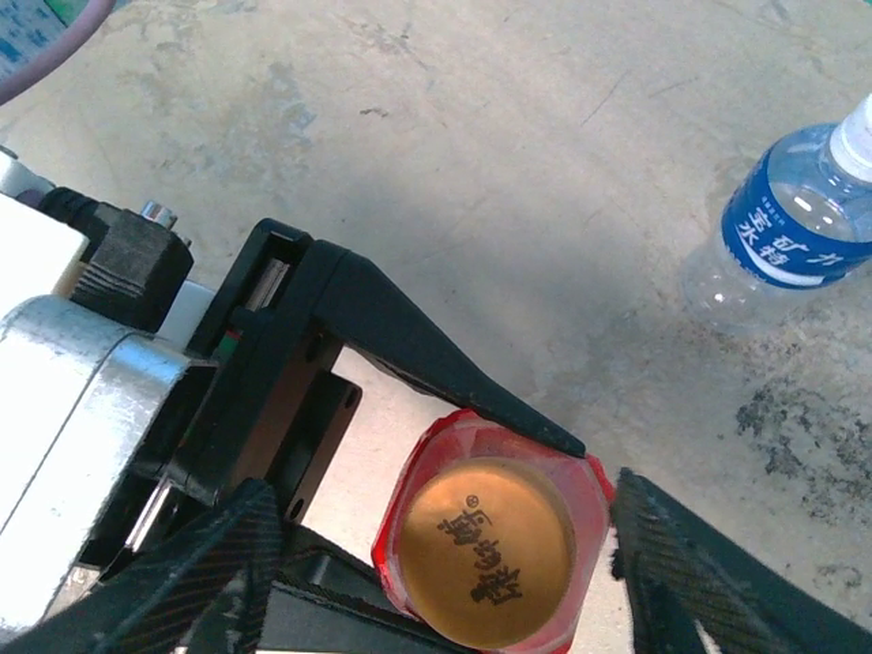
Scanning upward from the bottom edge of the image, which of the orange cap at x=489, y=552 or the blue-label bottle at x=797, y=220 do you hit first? the orange cap
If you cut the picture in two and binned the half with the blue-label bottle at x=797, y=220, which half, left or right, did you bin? right
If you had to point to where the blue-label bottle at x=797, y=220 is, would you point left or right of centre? right
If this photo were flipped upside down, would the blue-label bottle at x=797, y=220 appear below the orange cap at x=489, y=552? yes
